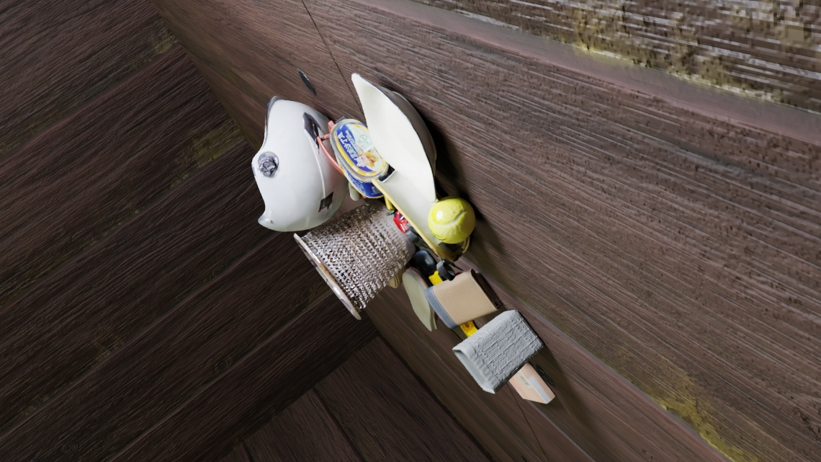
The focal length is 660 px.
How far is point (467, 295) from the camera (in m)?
1.12
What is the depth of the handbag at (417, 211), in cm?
103.9
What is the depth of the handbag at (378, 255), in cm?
157.0
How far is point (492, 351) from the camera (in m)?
1.04
